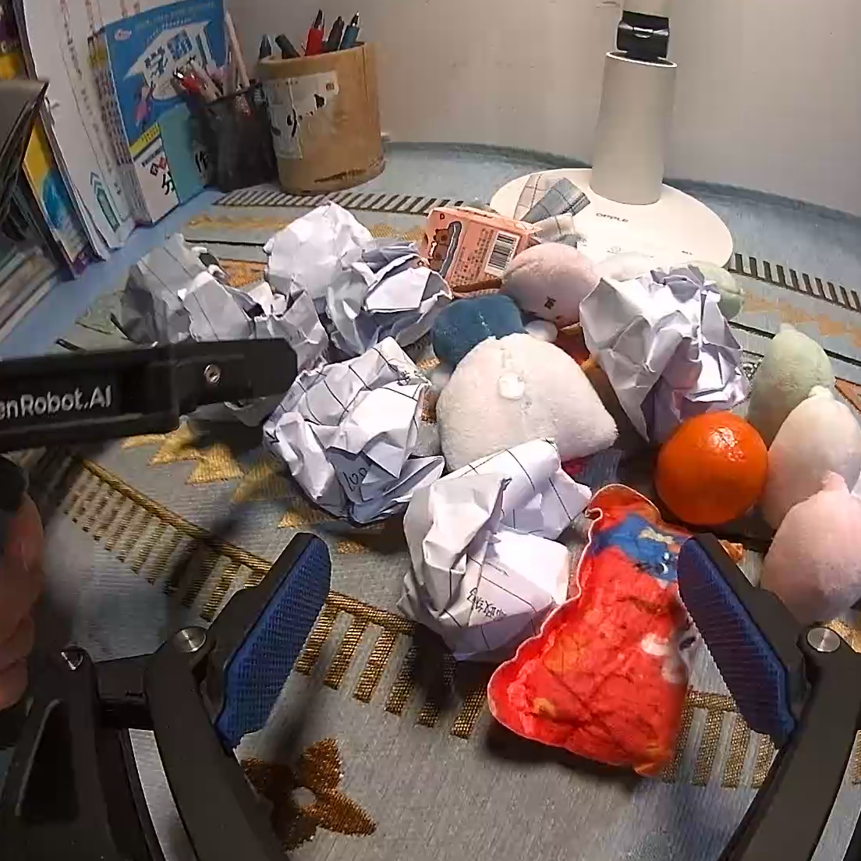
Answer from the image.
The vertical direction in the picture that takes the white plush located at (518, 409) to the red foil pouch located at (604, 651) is down.
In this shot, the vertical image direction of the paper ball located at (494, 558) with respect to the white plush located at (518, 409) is down.
